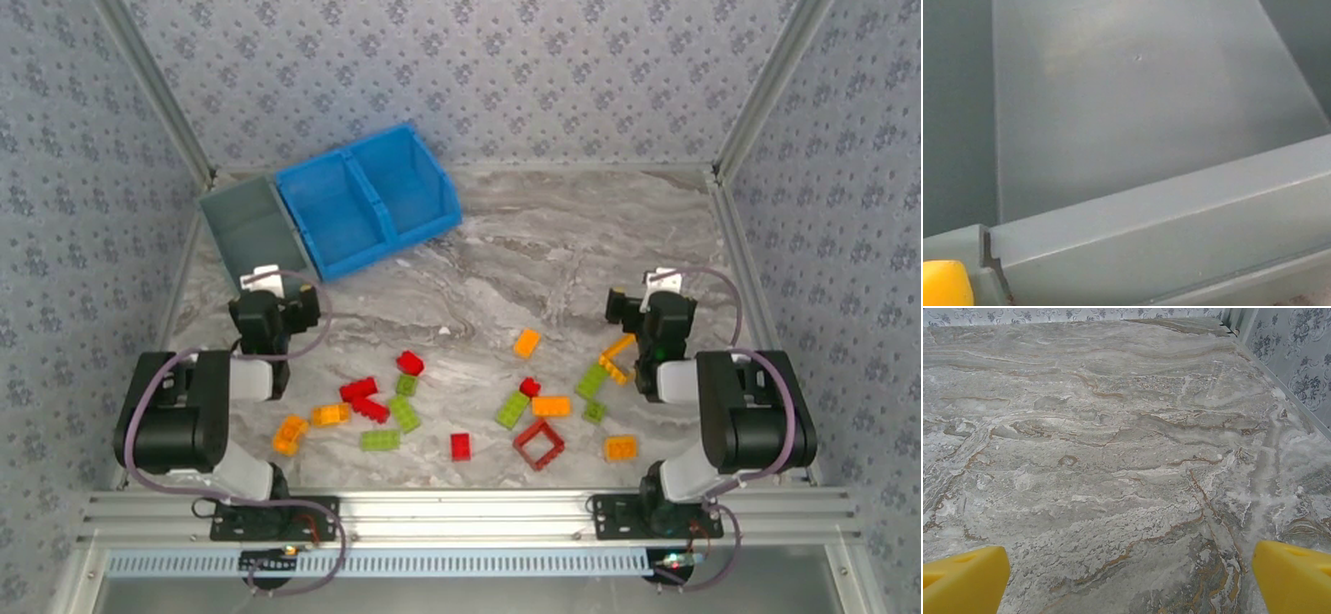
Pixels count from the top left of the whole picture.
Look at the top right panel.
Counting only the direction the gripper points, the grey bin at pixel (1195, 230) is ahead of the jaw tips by 1.6 cm.
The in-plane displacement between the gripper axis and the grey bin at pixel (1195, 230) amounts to 0.3 cm to the left and 0.1 cm up.
